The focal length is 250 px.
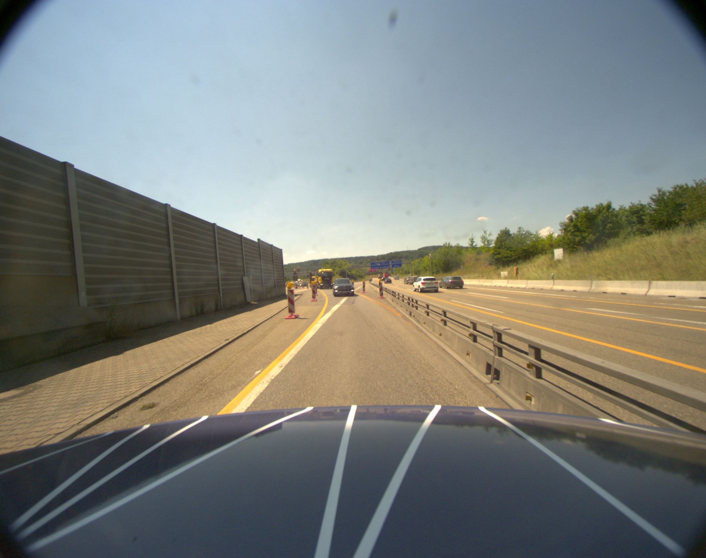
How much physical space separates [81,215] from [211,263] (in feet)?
23.1

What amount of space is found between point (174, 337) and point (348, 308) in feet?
27.5

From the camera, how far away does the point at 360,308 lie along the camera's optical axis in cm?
1383

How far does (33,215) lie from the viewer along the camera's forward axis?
649 centimetres

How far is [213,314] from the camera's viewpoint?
1416cm

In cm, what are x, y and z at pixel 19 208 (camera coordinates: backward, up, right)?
(-620, 184, -837)

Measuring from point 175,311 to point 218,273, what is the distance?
4634 mm

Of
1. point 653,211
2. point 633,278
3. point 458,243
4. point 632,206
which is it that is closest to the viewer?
point 633,278

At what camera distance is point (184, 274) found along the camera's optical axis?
12279 mm

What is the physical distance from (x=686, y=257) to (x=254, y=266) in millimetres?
30315

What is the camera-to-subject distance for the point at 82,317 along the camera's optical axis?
714cm

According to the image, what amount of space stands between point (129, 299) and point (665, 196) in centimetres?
5299

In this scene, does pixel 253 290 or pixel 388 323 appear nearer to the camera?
pixel 388 323

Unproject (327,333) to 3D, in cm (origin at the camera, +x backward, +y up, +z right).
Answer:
(-780, -163, -83)

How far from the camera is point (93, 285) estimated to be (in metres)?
7.85

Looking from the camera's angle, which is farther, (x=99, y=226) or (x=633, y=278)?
(x=633, y=278)

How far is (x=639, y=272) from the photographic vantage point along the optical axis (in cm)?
1744

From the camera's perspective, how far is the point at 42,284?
6.48 metres

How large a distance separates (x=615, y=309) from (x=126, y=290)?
19.8m

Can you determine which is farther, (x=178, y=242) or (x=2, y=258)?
(x=178, y=242)

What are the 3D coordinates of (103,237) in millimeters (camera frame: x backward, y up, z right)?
(-8324, 1463, -8435)

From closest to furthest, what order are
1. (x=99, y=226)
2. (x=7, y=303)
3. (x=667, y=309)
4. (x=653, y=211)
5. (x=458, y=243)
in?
(x=7, y=303)
(x=99, y=226)
(x=667, y=309)
(x=653, y=211)
(x=458, y=243)

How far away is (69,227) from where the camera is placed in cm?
727
